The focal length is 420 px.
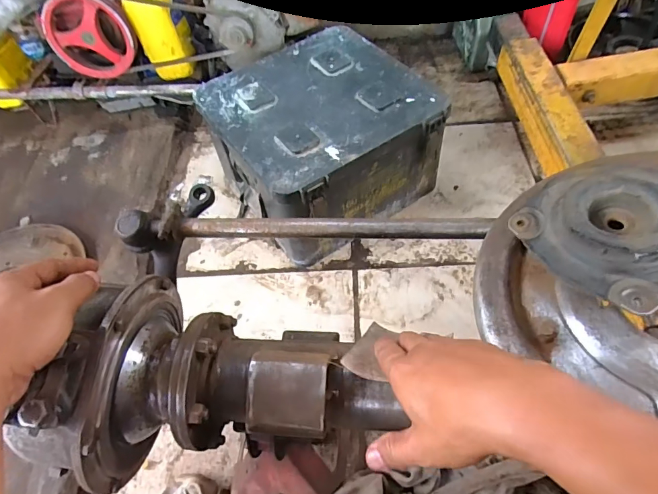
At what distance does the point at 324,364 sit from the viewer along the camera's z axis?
1.104 feet

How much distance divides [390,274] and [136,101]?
30.63 inches

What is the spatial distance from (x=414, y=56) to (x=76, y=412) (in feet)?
3.603

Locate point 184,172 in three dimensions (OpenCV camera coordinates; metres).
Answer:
(-0.339, -0.174, 0.971)

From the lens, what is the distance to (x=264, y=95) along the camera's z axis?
0.771m

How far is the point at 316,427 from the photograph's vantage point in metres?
0.329

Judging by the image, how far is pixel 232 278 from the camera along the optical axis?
815mm

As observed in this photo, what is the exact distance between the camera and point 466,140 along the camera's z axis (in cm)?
95.1

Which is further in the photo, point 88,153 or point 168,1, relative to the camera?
point 88,153

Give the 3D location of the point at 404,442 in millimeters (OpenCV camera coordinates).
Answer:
(50, 130, 276)

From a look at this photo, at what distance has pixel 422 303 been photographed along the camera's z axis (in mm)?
756

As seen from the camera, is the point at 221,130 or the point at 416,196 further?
the point at 416,196

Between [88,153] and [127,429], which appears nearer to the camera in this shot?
[127,429]

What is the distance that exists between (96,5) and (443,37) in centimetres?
85.1

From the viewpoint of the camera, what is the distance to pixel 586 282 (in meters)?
0.319

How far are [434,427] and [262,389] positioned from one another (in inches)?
5.82

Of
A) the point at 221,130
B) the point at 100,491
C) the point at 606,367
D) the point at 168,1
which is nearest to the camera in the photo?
the point at 606,367

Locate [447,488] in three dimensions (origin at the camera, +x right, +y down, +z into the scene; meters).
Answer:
(0.162, 0.329, 0.566)

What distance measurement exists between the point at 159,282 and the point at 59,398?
14.1 centimetres

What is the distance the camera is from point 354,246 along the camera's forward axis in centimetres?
83.6

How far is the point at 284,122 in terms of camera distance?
28.80 inches

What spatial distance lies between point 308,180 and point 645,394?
0.486 metres

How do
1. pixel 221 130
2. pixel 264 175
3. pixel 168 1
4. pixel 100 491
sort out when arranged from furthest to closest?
pixel 168 1 → pixel 221 130 → pixel 264 175 → pixel 100 491
